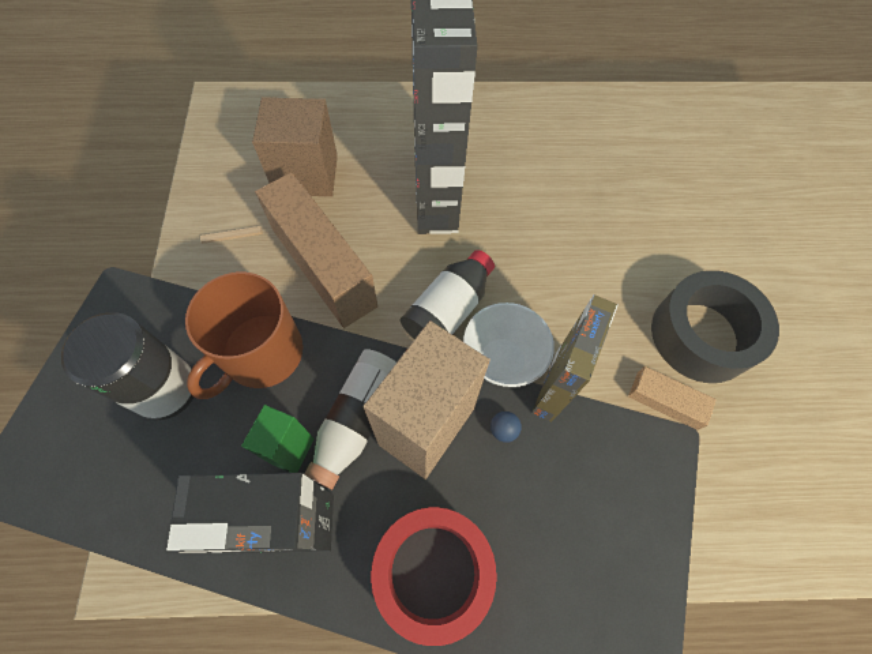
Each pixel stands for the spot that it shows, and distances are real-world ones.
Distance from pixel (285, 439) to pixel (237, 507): 0.090 m
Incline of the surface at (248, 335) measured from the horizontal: 0 deg
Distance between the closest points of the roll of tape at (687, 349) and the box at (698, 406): 0.020 m
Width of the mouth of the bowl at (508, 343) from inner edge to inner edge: 0.085 m
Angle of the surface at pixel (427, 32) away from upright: 90 deg
